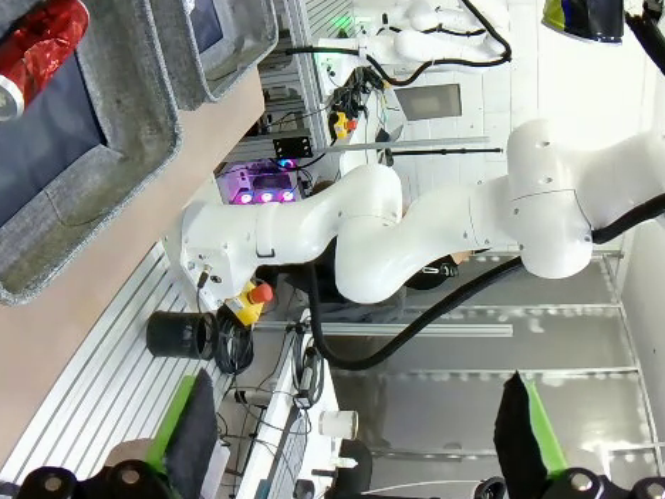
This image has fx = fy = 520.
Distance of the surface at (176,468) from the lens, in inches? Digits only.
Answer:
4.1
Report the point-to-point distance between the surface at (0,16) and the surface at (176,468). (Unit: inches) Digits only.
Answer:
16.9
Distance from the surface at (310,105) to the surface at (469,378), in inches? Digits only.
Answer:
86.2
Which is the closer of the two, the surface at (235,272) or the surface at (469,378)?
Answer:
surface at (235,272)
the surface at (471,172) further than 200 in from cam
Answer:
No.
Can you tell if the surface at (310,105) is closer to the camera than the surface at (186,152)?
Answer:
No.
